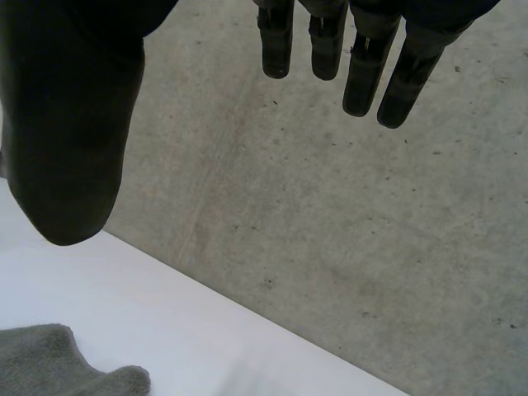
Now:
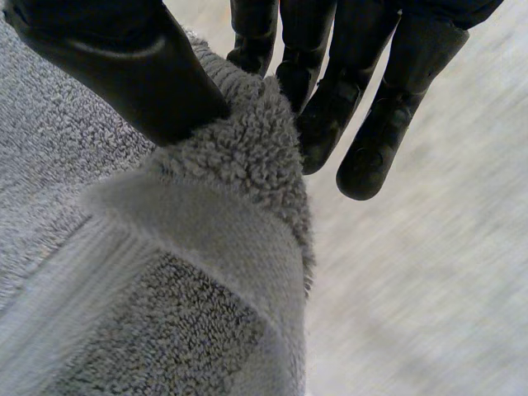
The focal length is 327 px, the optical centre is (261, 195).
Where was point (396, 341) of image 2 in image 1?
[354, 268]
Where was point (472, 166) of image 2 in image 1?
[366, 133]
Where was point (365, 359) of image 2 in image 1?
[338, 288]
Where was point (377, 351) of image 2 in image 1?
[344, 279]
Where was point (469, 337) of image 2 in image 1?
[396, 247]
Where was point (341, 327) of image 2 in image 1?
[315, 273]
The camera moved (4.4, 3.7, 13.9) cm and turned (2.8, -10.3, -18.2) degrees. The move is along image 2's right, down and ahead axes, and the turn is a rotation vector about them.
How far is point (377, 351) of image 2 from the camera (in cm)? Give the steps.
In image 1: (344, 279)
Lens distortion: small
Without the rotation = (344, 279) rotated by (-2.8, 10.3, 18.2) degrees = (375, 335)
Disparity in y = 335 − 351 = -16 px
Pixels from centre = 335 − 195 = 140 px
Depth = (focal length × move down − pixels from centre × move ahead) / disparity = (327 × 3.7 − 140 × 13.9) / (-16) = (1209.9 − 1946) / (-16) = -736.1 / (-16) = 46.0 cm
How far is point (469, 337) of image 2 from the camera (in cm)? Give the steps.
In image 1: (396, 247)
Lens distortion: small
Without the rotation = (396, 247) rotated by (-2.8, 10.3, 18.2) degrees = (443, 323)
Disparity in x = 443 − 469 = -26 px
Pixels from centre = 443 − 261 = 182 px
Depth = (focal length × move right − pixels from centre × move ahead) / disparity = (327 × 4.4 − 182 × 13.9) / (-26) = (1438.8 − 2529.8) / (-26) = -1091 / (-26) = 42.0 cm
